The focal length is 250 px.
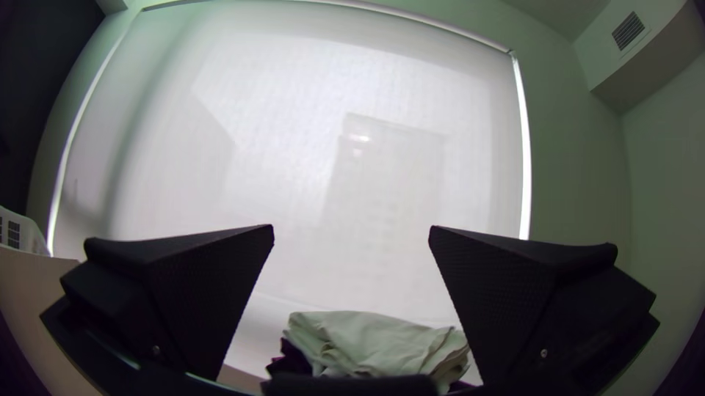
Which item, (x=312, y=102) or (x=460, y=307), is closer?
(x=460, y=307)

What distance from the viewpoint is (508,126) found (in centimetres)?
73.3

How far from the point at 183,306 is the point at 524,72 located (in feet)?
3.665

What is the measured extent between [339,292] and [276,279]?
0.165 metres

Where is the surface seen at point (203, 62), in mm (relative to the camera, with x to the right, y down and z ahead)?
(-534, -376, 726)

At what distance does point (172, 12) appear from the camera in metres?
0.791

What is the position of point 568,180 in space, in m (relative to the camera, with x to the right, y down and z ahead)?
(0.792, 0.044, 0.679)

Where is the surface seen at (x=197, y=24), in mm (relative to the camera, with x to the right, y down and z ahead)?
(-646, -597, 771)

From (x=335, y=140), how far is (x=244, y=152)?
256 mm

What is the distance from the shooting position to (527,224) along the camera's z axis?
0.638m

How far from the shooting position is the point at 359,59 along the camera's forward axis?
0.750 m

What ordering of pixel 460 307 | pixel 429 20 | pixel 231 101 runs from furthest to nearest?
1. pixel 429 20
2. pixel 231 101
3. pixel 460 307

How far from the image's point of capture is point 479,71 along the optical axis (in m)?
0.778

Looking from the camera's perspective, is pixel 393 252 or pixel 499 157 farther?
pixel 499 157

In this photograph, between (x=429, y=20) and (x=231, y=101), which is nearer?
(x=231, y=101)

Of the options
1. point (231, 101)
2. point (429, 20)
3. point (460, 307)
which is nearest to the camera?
point (460, 307)

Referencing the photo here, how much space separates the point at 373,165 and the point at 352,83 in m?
0.259

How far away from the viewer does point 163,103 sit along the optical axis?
0.682 meters

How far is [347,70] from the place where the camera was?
0.737 metres

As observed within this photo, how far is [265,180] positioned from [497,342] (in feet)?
2.145

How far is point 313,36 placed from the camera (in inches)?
30.20

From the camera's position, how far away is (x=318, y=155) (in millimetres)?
669

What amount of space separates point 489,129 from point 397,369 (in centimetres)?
72.1
